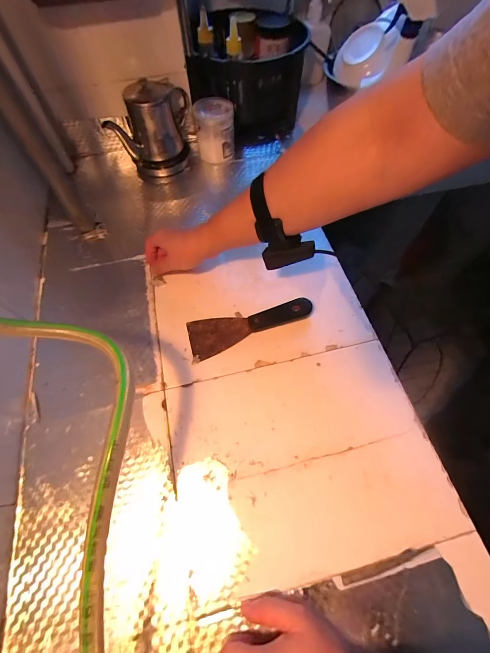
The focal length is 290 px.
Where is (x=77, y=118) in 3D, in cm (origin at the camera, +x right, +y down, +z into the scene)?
(-35.2, -43.8, 60.6)

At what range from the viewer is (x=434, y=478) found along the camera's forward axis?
1.175ft

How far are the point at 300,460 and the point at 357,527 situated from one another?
9.1cm

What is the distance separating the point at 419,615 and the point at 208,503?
24.7 centimetres

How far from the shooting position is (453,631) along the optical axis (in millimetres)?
297

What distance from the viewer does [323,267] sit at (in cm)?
51.3

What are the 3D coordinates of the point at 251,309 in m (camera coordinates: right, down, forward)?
(0.011, -0.028, 0.477)

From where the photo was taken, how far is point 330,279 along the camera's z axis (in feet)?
1.65

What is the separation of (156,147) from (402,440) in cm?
69.9

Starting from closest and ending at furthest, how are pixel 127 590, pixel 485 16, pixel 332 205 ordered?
pixel 485 16, pixel 332 205, pixel 127 590

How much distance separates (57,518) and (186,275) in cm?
37.5

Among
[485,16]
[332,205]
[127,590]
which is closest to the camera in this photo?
[485,16]

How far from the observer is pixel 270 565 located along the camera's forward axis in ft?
1.04

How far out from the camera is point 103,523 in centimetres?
21.9

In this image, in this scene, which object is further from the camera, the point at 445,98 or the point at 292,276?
the point at 292,276

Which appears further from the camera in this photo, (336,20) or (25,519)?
(336,20)

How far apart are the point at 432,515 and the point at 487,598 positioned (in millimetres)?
79

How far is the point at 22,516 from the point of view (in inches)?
13.34

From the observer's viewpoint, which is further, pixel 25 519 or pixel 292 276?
pixel 292 276

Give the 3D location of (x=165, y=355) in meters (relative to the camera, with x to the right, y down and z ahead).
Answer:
(-0.121, 0.043, 0.438)

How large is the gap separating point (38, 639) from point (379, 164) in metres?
0.56

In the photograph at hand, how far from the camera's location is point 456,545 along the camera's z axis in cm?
32.5

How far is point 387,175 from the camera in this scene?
26.1 centimetres
